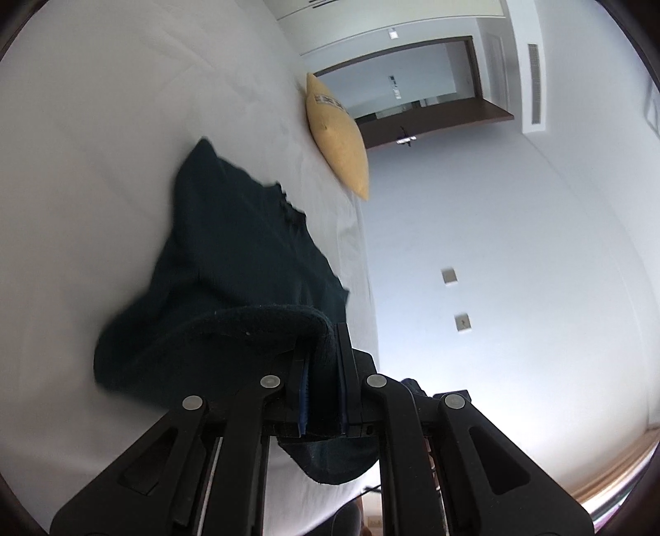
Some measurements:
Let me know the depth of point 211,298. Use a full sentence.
Relative to the camera, point 211,298 sits at a depth of 26 centimetres.
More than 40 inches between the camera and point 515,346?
yes
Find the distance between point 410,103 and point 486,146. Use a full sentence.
The direct distance between point 410,103 and point 486,146 works out to 185 centimetres.
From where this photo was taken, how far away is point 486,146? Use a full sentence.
The distance between the lens and point 486,146 is 202 centimetres.
